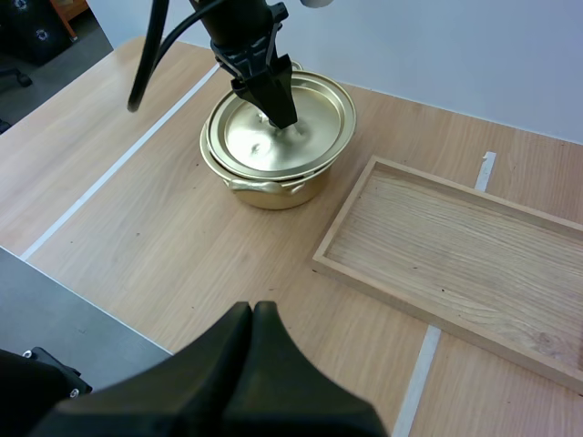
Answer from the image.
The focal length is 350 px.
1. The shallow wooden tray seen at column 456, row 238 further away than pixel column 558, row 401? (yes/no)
yes
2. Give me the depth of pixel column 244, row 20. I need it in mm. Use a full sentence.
The camera sees pixel column 244, row 20 at a depth of 274 millimeters.
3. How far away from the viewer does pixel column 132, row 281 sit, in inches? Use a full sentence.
Along the camera's viewing axis, pixel column 132, row 281 is 15.1 inches out.
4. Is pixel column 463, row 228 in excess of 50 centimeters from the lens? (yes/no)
no
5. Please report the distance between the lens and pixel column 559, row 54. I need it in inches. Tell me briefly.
The depth of pixel column 559, row 54 is 15.1 inches.
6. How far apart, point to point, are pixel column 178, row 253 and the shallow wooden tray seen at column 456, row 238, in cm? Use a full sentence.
The real-world distance between pixel column 178, row 253 and the shallow wooden tray seen at column 456, row 238 is approximately 30.5 centimeters.
